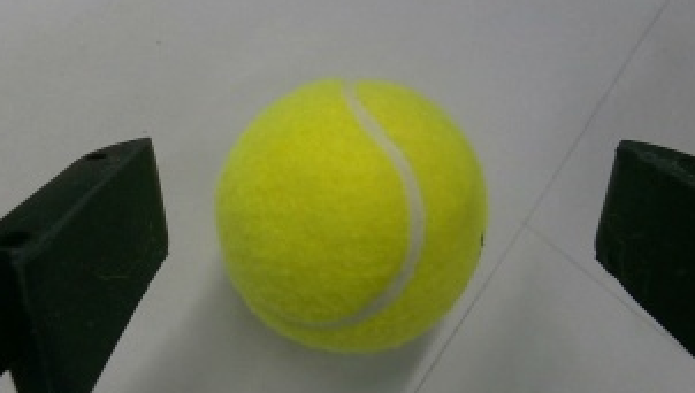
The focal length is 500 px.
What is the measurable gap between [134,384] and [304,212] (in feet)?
0.247

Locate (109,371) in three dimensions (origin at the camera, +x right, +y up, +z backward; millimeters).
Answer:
(-62, -46, -130)

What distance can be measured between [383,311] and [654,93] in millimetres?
183

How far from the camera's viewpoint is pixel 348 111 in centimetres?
10.0

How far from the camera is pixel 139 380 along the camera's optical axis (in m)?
0.130

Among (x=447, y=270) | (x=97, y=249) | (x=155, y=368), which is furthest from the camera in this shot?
(x=155, y=368)

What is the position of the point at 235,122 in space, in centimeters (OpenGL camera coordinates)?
(-3.7, 2.4, -16.7)

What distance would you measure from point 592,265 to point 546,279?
0.066 feet

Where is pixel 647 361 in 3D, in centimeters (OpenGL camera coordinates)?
(10.0, -5.5, -16.3)

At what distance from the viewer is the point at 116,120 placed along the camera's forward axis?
0.518ft

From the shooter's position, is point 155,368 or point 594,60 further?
point 594,60

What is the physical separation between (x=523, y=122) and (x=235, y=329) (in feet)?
0.428

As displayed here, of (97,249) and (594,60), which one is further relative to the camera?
(594,60)

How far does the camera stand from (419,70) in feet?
0.630

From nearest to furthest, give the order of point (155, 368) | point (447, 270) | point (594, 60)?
1. point (447, 270)
2. point (155, 368)
3. point (594, 60)

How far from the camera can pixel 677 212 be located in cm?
7.6

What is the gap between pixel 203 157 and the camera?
0.523ft

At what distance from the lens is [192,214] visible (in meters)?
0.151

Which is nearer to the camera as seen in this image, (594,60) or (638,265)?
(638,265)

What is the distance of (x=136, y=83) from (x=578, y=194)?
0.526 feet

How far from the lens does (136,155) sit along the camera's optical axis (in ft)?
0.285

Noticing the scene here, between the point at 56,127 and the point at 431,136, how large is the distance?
0.387 feet

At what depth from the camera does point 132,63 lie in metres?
0.167
